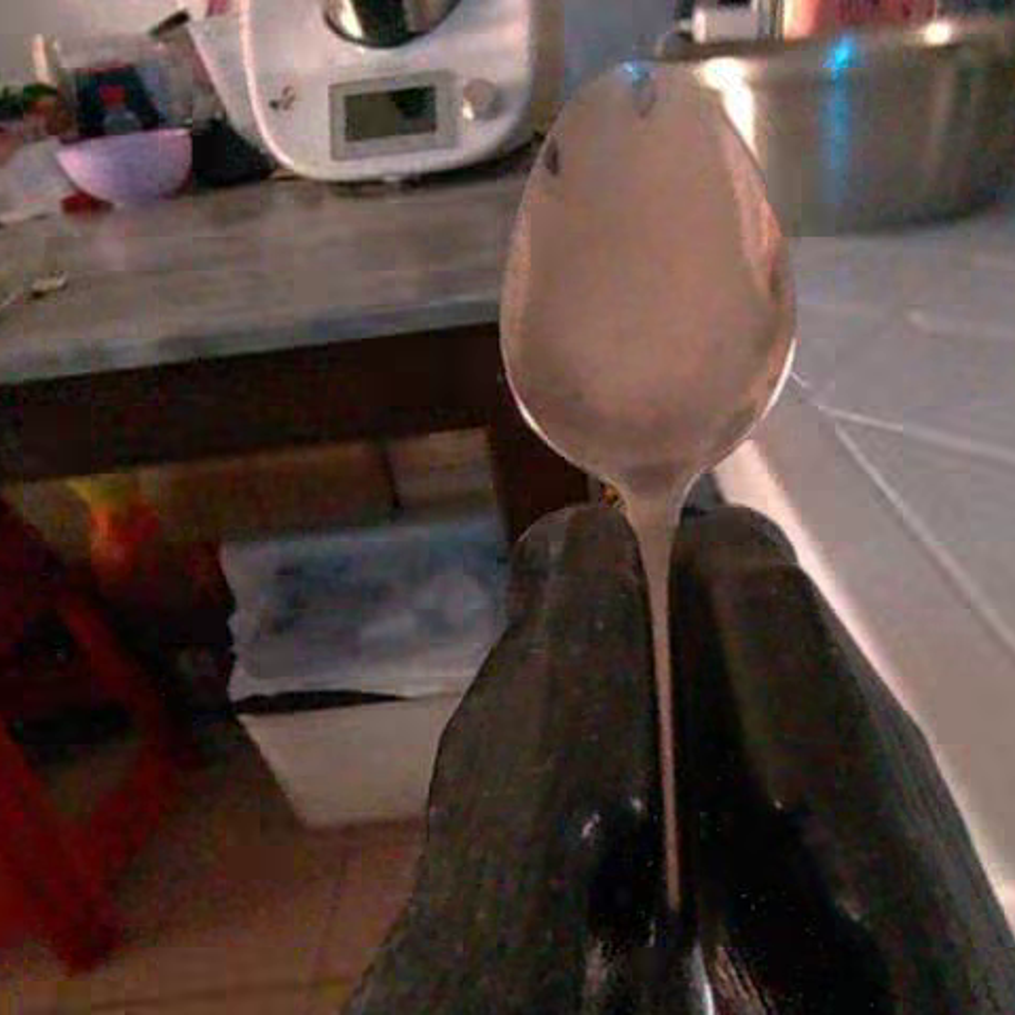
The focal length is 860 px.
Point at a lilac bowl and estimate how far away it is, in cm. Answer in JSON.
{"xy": [125, 170], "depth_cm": 90.6}
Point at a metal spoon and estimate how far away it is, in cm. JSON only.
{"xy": [41, 286], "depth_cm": 62.0}
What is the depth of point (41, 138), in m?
0.96
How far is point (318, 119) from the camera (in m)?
0.83
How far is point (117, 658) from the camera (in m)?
1.04
